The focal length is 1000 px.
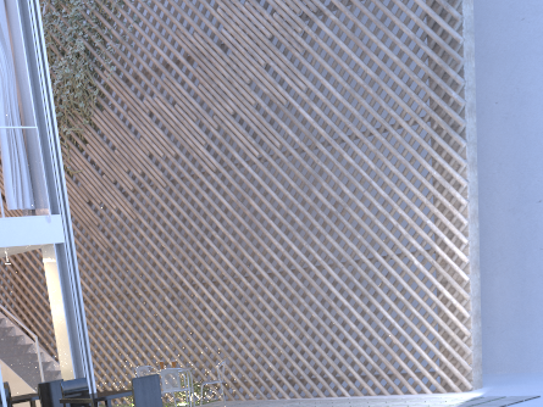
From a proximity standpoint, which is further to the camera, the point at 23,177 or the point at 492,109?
the point at 492,109

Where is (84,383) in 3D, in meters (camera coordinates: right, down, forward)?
(-1.14, 1.01, 6.33)

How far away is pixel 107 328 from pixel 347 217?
2.22 m

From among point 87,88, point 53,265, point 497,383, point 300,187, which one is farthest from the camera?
point 87,88

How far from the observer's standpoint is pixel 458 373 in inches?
274

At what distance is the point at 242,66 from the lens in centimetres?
811

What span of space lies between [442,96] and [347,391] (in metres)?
1.93

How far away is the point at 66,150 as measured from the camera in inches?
367

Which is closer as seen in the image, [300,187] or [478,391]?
[478,391]

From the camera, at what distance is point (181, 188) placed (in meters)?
8.58

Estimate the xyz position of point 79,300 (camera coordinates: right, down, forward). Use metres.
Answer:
(-1.23, 0.56, 6.81)

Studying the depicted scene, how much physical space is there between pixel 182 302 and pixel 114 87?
1.71 m

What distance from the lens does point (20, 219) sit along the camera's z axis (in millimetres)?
6597

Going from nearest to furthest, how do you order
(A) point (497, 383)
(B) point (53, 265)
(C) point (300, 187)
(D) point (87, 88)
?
(B) point (53, 265)
(A) point (497, 383)
(C) point (300, 187)
(D) point (87, 88)

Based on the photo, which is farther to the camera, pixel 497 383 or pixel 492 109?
pixel 492 109

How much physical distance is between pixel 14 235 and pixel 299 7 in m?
2.52

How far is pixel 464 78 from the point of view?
712cm

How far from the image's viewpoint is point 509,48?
26.2 ft

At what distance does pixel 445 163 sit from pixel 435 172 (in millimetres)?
86

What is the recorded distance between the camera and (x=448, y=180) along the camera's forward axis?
23.5 ft

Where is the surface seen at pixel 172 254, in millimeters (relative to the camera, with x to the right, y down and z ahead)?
(-778, 363, 8566)

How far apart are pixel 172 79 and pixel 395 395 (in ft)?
9.69

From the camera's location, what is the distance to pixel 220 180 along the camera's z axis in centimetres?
825
